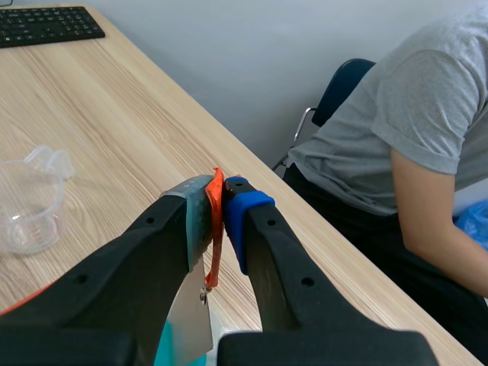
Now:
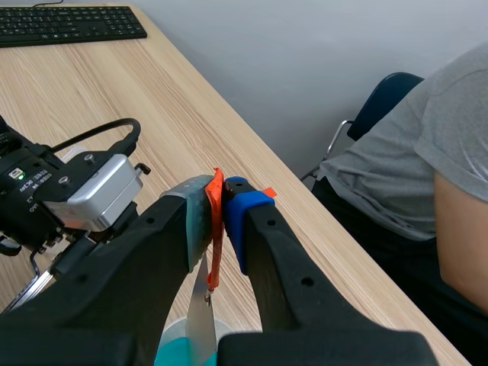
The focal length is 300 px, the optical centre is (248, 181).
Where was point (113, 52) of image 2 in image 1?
[71, 54]
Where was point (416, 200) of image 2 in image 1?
[378, 177]
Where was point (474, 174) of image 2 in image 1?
[424, 147]
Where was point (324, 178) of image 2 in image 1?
[293, 164]
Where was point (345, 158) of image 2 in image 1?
[311, 143]
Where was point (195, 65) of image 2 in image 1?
[158, 63]
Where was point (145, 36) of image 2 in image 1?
[103, 35]
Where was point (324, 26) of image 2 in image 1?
[281, 18]
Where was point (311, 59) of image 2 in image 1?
[271, 51]
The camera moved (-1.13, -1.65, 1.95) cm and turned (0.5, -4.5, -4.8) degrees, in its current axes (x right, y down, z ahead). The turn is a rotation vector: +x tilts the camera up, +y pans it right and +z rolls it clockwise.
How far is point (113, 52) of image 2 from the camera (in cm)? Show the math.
Match in image 1: (71, 54)
Lens distortion: small
Corrected for the turn = (71, 54) rotated by (-0.5, 4.5, 4.8) degrees = (112, 49)
Parallax in y = 49 - 52 = -3 px, too small to triangulate
Depth ≈ 63.0 cm
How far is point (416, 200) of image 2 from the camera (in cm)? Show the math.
Match in image 1: (378, 177)
Lens distortion: small
Corrected for the turn = (378, 177) rotated by (-0.5, 4.5, 4.8) degrees = (407, 192)
Parallax in x = 407 - 416 = -9 px, too small to triangulate
Depth ≈ 63.3 cm
